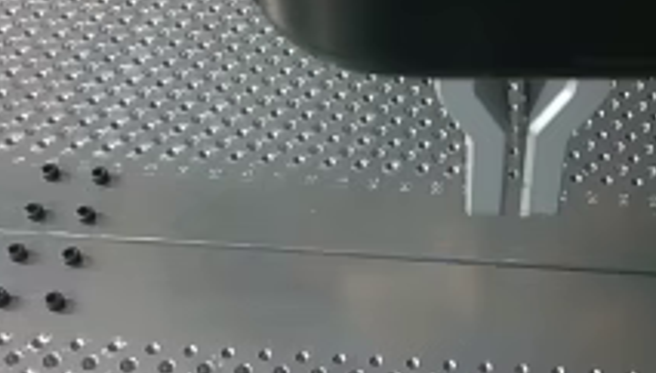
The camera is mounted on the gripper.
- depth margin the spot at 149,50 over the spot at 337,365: 16.0 centimeters
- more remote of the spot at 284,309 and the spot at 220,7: The spot at 220,7
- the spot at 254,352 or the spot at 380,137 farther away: The spot at 380,137
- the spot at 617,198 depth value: 57.9 centimeters
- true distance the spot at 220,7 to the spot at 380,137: 17.3 centimeters
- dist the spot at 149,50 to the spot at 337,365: 28.1 centimeters
